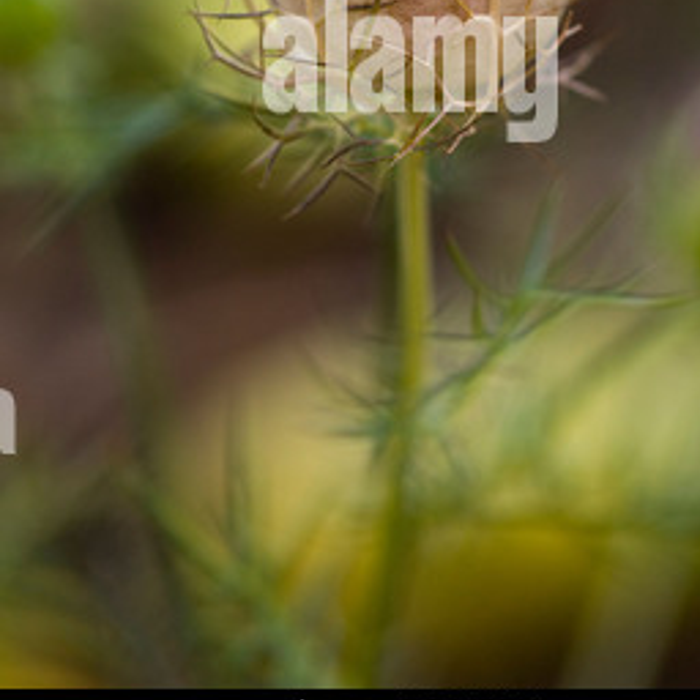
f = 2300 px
the green stem at <400, 427> camera distance (inches) = 7
